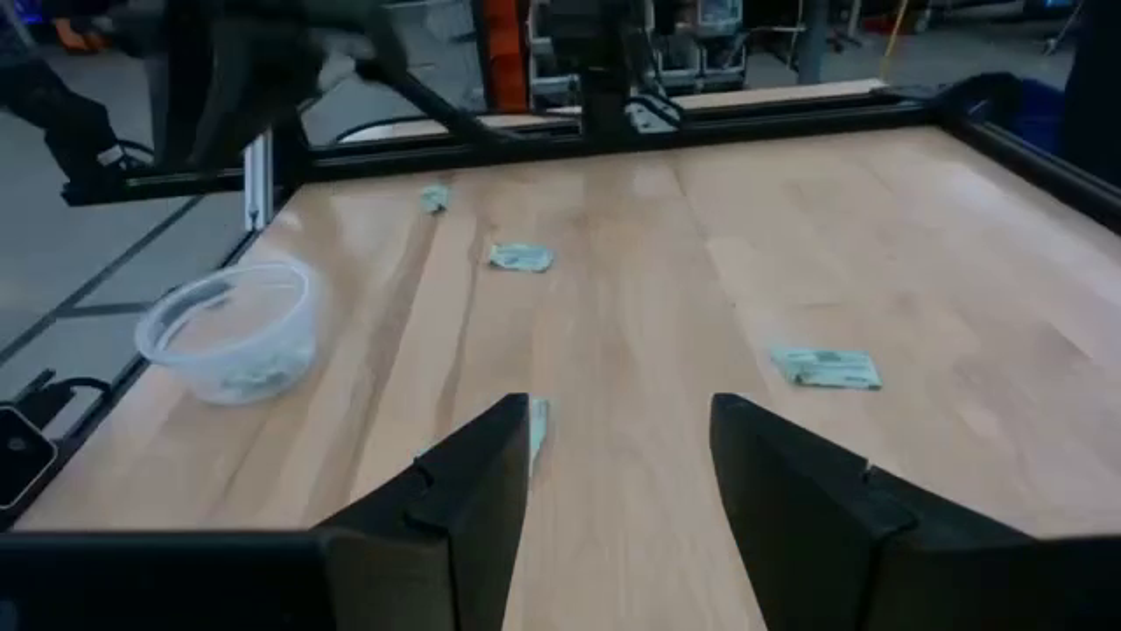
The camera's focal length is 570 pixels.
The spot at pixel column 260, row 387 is 0 centimetres above the table.
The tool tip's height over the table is 16 centimetres.
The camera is 24 centimetres above the table.
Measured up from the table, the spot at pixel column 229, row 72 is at 19 centimetres.
